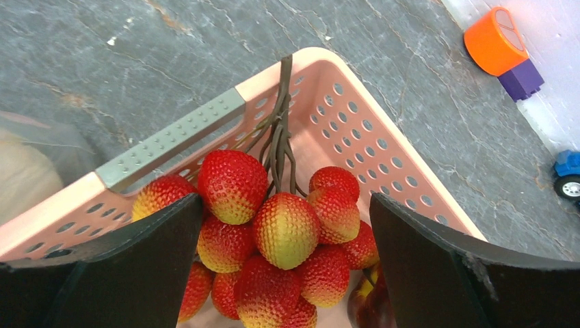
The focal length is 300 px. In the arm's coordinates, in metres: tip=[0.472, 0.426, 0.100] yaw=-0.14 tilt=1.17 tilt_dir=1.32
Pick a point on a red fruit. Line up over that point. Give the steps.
Red fruit: pixel (232, 178)
Going straight down, the gripper lands at: (284, 199)
Gap right in the picture ≈ -0.026 m
Gap up in the picture ≈ 0.008 m
Picture right, in the arm's axes = (cos(yaw), sin(yaw)) = (cos(-0.14), sin(-0.14)) = (0.990, -0.140)
Picture up, in the arm's axes = (-sin(yaw), cos(yaw)) = (0.140, 0.990)
Move = gap right · picture right + gap up · picture up = -0.026 · (0.990, -0.140) + 0.008 · (0.140, 0.990) = (-0.025, 0.012) m
Goal = tip + move = (0.472, 0.426) + (-0.025, 0.012) = (0.447, 0.438) m
Distance to move = √((-0.025)² + 0.012²) = 0.028 m
Already lined up (within 0.02 m)? 0.028 ≥ 0.02, so no
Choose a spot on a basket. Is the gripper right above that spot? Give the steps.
Basket: pixel (347, 136)
Going straight down, the gripper lands at: (284, 199)
Gap right in the picture ≈ 0.054 m
Gap up in the picture ≈ 0.052 m
Picture right, in the arm's axes = (cos(yaw), sin(yaw)) = (cos(-0.14), sin(-0.14)) = (0.990, -0.140)
Picture up, in the arm's axes = (-sin(yaw), cos(yaw)) = (0.140, 0.990)
Move = gap right · picture right + gap up · picture up = 0.054 · (0.990, -0.140) + 0.052 · (0.140, 0.990) = (0.061, 0.044) m
Goal = tip + move = (0.472, 0.426) + (0.061, 0.044) = (0.533, 0.470) m
Distance to move = √(0.061² + 0.044²) = 0.075 m
Lined up (within 0.02 m)? 0.075 ≥ 0.02, so no
